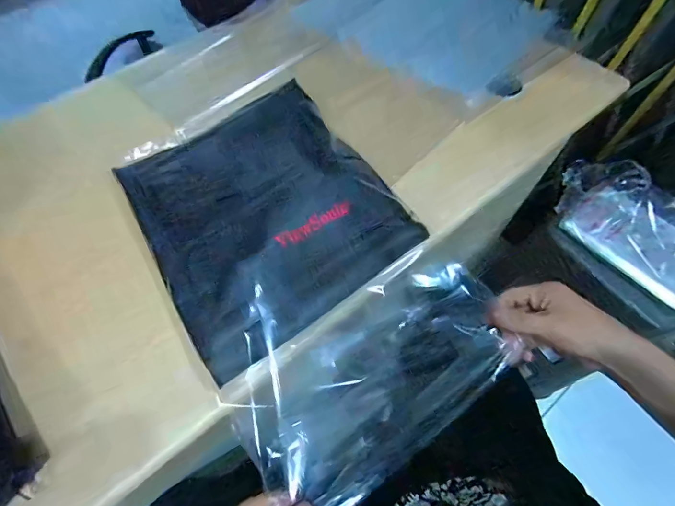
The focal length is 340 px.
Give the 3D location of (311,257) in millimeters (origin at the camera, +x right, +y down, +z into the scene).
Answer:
(-27, 5, 357)

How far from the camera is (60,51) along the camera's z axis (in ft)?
2.970

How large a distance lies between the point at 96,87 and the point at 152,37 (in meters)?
0.630

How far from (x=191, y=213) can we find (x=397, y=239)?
23.7cm

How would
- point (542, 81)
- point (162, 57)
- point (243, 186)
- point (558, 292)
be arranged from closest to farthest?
point (558, 292)
point (243, 186)
point (542, 81)
point (162, 57)

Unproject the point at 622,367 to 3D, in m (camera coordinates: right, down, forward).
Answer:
(0.257, 0.103, 0.309)

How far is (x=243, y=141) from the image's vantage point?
0.434m

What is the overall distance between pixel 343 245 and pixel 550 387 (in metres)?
0.461

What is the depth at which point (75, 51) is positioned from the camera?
925mm

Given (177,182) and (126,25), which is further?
(126,25)

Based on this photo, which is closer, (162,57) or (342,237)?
(342,237)

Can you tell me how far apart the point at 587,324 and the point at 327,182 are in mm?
292

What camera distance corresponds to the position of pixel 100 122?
50.5cm

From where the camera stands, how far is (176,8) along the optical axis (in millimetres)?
966

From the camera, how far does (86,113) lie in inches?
19.54

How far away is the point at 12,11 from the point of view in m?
0.792

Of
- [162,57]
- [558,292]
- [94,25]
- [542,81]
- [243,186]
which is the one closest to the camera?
[558,292]

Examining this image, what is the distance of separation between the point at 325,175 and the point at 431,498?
0.370m

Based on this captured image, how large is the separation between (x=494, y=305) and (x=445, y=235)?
91mm

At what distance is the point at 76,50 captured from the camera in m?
0.925

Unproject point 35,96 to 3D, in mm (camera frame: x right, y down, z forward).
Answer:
(-826, -429, 936)

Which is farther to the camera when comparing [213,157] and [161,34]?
[161,34]

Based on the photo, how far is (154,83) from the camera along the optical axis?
1.786 feet
